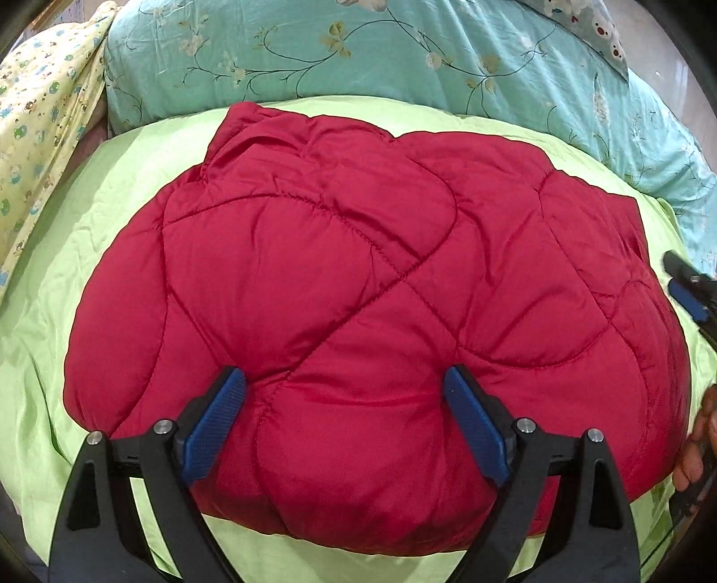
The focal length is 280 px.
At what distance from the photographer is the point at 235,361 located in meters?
0.108

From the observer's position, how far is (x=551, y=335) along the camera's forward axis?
97mm

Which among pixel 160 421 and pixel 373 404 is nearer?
pixel 160 421

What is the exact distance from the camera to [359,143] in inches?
6.76

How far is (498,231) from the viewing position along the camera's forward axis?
0.125m

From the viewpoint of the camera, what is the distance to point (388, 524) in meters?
0.077

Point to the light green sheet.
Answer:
[112, 202]

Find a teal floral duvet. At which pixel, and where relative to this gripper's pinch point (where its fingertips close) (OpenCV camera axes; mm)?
[403,58], offset (93, -413, 188)

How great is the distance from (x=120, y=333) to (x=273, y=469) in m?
0.095

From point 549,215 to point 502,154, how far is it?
0.062 m

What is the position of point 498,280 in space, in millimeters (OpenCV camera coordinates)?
(68, -6, 110)

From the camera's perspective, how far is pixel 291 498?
0.269ft

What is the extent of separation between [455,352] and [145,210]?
203mm

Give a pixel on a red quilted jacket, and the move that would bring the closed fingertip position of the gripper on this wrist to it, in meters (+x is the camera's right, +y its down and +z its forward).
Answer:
[358, 278], offset (0.006, -0.041, -0.015)

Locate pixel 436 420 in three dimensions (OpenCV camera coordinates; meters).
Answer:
(0.037, 0.052, 0.100)

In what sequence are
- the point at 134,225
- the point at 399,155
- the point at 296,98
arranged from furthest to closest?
the point at 296,98, the point at 399,155, the point at 134,225

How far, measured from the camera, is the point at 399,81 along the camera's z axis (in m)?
0.355

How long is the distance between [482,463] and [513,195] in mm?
153

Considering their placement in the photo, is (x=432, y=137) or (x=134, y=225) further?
(x=432, y=137)

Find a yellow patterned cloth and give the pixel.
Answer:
[36, 112]

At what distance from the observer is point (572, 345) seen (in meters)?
0.094
